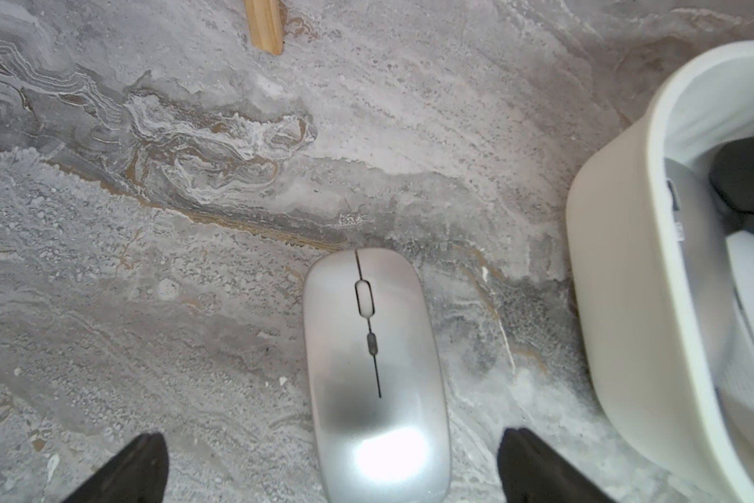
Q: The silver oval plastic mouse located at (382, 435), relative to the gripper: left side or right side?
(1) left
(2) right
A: 2
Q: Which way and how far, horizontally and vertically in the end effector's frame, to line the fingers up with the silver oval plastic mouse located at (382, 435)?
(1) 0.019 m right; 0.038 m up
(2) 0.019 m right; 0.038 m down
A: 2
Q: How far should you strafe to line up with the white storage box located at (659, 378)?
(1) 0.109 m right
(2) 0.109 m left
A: 1
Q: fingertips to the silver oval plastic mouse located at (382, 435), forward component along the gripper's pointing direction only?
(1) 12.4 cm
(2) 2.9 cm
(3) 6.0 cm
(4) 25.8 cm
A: 2
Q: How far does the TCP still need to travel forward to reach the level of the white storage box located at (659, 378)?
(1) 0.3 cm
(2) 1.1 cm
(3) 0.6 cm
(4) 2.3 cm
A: 4
